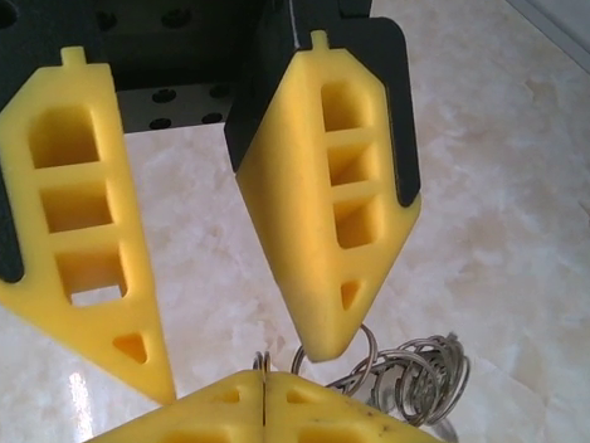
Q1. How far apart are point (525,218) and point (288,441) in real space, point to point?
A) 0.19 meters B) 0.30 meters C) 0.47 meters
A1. C)

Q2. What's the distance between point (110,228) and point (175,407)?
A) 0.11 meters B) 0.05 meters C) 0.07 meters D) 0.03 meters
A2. D)

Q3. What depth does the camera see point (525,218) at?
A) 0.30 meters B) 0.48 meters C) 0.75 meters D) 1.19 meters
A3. B)

